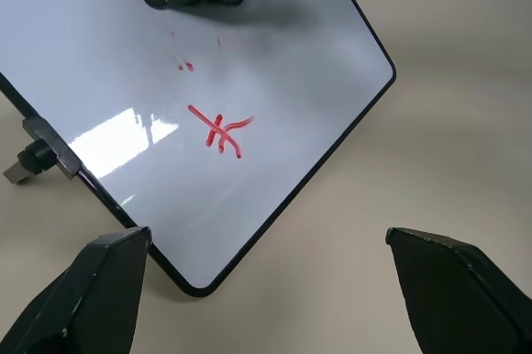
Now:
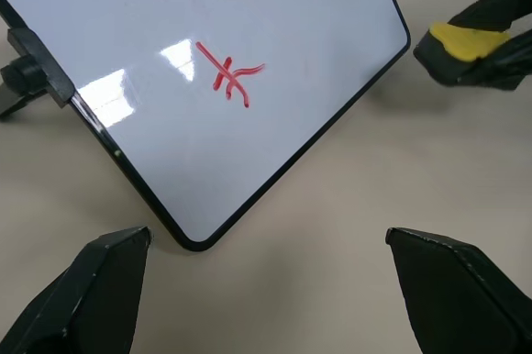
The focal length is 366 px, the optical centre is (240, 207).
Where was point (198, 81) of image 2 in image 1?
[191, 139]
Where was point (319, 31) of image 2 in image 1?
[304, 78]
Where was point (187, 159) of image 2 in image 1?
[185, 212]
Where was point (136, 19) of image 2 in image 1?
[132, 94]
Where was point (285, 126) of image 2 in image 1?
[277, 170]
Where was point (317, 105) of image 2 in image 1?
[307, 147]
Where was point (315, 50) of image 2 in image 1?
[301, 97]
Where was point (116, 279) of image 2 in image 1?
on the gripper
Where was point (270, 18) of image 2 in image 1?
[255, 74]
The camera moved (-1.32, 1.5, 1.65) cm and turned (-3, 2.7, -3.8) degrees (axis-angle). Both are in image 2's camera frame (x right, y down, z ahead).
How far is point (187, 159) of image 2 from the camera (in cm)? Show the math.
In image 1: (185, 212)
Lens distortion: small
Without the rotation = (185, 212) rotated by (3, -2.7, 3.8) degrees = (168, 189)
Parallax in y = 189 - 159 = 30 px
Pixels from centre = 189 - 207 = -18 px
Depth = (focal length × move down - pixels from centre × move ahead) / parallax = (366 × 1.5 - (-18) × 1.65) / 30 = (549 - (-29.7)) / 30 = 578.7 / 30 = 19.3 cm
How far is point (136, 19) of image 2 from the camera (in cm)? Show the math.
In image 1: (132, 94)
Lens distortion: small
Without the rotation = (132, 94) rotated by (3, -2.7, 3.8) degrees = (119, 63)
Parallax in y = 63 - 19 = 44 px
Pixels from centre = 63 - 207 = -144 px
Depth = (focal length × move down - pixels from centre × move ahead) / parallax = (366 × 1.5 - (-144) × 1.65) / 44 = (549 - (-237.6)) / 44 = 786.6 / 44 = 17.9 cm
